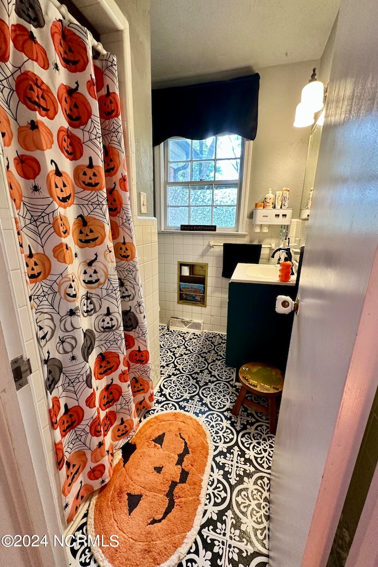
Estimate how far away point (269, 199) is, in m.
2.00
